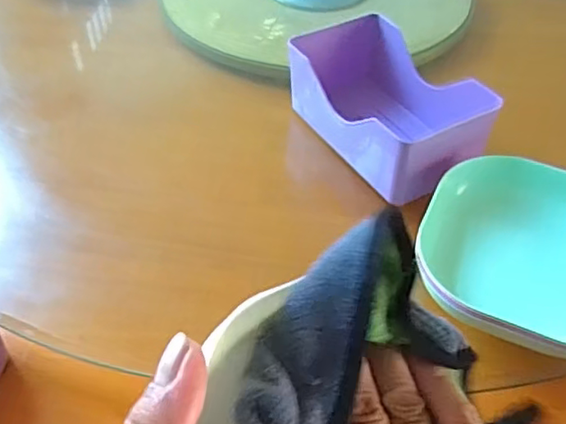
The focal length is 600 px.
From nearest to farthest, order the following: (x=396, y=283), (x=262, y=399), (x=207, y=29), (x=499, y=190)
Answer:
(x=262, y=399), (x=396, y=283), (x=499, y=190), (x=207, y=29)

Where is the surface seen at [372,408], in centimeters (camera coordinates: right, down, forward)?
(3.7, 8.2, 25.1)

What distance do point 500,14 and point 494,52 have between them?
53 millimetres

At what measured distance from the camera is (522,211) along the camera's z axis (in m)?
0.39

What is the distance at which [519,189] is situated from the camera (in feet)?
1.29

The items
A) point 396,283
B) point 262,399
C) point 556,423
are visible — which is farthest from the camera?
point 556,423

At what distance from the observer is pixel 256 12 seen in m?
0.62

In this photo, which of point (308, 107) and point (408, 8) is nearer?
point (308, 107)

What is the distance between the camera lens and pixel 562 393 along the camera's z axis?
37.1 centimetres

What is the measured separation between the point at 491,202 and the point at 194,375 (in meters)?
0.26

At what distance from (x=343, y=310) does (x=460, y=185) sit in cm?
19.0

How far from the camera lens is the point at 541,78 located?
0.60m

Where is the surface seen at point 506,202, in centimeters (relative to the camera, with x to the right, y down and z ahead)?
(14.5, -0.6, 39.2)

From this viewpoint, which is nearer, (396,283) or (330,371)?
(330,371)

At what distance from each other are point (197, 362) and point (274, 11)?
0.50m

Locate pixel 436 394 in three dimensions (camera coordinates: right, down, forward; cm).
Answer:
(6.7, 7.9, 26.1)

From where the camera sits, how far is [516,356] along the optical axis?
13.77 inches

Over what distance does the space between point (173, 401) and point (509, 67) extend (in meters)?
0.54

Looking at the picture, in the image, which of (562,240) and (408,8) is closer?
(562,240)

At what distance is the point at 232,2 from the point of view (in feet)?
2.10

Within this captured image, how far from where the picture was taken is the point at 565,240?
0.38 metres

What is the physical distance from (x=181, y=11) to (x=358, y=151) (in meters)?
0.30

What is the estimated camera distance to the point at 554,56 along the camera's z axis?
0.60 m
